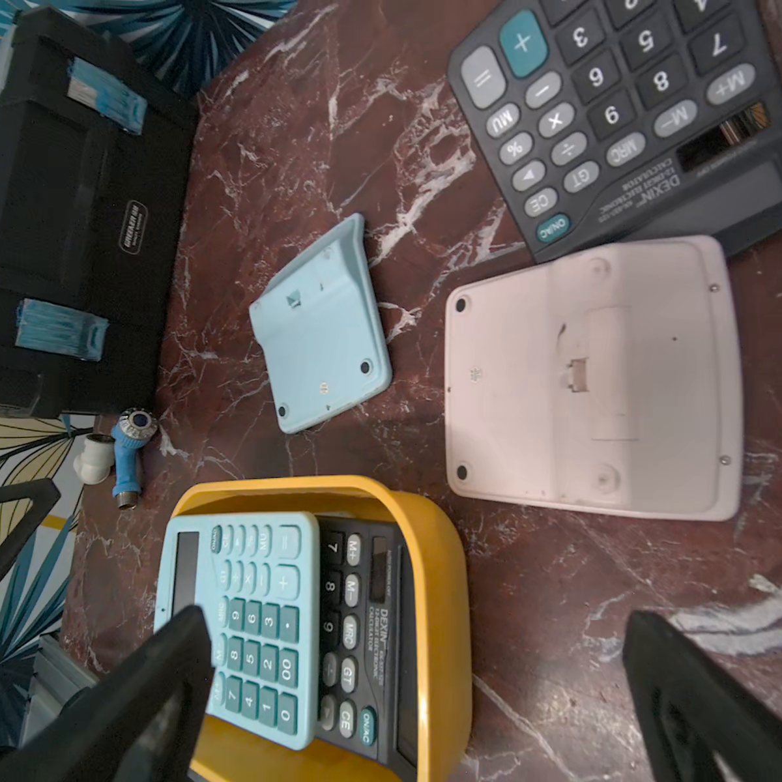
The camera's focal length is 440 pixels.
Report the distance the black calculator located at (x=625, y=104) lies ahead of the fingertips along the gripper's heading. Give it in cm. 17.2 cm
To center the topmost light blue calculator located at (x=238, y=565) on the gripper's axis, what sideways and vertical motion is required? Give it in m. 0.119 m left, then 0.145 m down
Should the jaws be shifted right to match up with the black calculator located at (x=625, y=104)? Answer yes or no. yes
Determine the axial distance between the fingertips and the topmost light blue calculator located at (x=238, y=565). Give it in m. 0.149 m
